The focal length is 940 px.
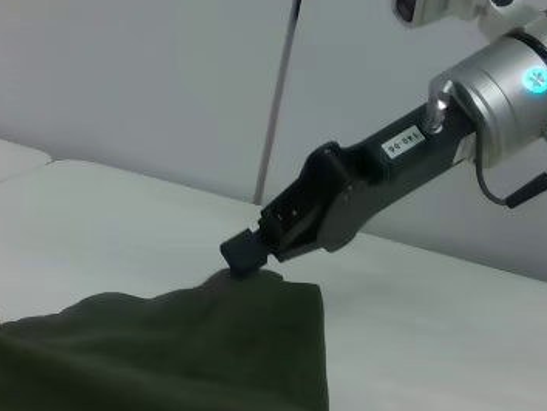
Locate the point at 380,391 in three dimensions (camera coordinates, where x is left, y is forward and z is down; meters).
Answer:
(-0.057, 0.514, 0.100)

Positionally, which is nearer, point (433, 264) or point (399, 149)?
point (399, 149)

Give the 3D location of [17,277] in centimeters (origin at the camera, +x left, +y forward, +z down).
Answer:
(15.5, 56.4, 4.4)

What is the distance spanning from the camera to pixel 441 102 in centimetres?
49.0

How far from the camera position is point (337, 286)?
658 millimetres

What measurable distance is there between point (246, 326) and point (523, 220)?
1.143 ft

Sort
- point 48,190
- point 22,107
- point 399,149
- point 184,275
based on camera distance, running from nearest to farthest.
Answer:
1. point 399,149
2. point 184,275
3. point 48,190
4. point 22,107

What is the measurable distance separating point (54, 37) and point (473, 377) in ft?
1.612

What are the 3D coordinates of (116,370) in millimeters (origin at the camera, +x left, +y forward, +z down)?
(74, 442, 78)

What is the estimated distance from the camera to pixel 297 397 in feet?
1.499

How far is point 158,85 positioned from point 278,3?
130 millimetres

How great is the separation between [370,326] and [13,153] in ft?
1.258

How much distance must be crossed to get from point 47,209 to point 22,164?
4.51 inches

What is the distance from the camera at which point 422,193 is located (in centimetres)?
78.8

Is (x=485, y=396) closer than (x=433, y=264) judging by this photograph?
Yes

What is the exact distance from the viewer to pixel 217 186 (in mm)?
828

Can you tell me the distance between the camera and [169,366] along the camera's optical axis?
0.465 metres

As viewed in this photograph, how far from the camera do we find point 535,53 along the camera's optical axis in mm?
495

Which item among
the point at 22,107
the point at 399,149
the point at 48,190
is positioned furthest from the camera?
the point at 22,107

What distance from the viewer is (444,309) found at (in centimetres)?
65.4

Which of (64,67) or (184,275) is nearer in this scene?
(184,275)

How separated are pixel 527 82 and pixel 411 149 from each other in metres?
0.066

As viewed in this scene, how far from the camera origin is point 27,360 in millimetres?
425
